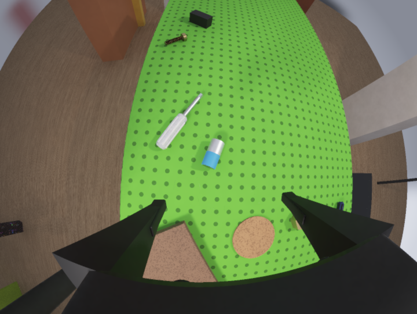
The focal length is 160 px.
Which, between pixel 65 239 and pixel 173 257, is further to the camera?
pixel 65 239

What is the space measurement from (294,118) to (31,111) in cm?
233.4

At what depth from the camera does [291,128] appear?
13.22 inches

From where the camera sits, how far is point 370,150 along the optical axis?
55.45 inches

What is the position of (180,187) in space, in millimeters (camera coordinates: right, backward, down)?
(-51, -289, 55)

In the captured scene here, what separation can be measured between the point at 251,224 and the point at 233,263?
0.091m

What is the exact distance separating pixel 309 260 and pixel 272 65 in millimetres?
505

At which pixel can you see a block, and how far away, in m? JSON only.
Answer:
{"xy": [200, 19], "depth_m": 0.331}

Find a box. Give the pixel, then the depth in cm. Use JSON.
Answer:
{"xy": [177, 257], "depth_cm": 24.6}

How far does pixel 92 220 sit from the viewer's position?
97.3cm

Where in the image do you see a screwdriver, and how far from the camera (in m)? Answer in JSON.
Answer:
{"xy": [176, 126], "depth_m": 0.283}

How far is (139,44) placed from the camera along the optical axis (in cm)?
124.3

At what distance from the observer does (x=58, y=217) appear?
919mm

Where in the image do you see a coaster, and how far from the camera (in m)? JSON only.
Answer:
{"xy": [253, 236], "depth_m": 0.285}

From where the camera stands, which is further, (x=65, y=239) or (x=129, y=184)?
(x=65, y=239)

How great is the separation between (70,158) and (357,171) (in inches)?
114.01

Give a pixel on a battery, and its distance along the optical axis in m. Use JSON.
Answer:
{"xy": [213, 153], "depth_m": 0.279}

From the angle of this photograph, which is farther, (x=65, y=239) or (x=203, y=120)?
(x=65, y=239)

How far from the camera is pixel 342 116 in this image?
36.9cm

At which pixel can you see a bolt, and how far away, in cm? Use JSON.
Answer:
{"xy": [181, 38], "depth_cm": 32.7}

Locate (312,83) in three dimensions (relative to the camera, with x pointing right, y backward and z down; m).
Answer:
(0.302, -0.371, -0.210)

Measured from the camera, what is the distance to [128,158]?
0.286 metres

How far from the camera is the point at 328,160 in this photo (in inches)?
13.29
